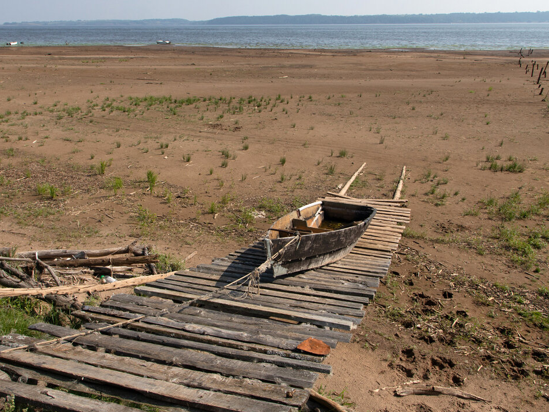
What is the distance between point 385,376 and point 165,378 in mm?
2830

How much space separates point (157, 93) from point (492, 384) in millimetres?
21868

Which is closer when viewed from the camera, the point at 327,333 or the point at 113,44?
the point at 327,333

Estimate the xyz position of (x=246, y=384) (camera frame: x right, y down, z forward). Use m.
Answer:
(-0.24, 1.49, 3.89)

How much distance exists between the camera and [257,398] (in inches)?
146

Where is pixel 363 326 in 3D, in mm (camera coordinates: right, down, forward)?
(1237, 1677, 6543)

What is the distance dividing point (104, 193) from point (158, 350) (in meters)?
7.58

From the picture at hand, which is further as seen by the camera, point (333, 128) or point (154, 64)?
point (154, 64)

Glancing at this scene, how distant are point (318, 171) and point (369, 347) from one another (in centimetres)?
765

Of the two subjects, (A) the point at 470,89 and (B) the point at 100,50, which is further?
(B) the point at 100,50

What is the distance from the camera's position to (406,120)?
19.1 metres

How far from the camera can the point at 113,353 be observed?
4.45 metres

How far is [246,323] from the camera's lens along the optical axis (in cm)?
506

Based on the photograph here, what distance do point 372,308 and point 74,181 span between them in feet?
27.8

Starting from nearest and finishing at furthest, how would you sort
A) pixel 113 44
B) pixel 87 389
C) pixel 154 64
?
1. pixel 87 389
2. pixel 154 64
3. pixel 113 44

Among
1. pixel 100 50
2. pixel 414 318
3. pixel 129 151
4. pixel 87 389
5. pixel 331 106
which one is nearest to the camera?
pixel 87 389

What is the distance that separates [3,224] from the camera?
926 centimetres

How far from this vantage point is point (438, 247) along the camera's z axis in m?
9.06

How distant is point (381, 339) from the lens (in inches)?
246

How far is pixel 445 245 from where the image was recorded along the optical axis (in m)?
9.16

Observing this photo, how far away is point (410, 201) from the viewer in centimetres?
1135

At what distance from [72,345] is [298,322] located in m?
2.38

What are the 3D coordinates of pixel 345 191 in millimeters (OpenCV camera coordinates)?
(1748, -351, 11492)
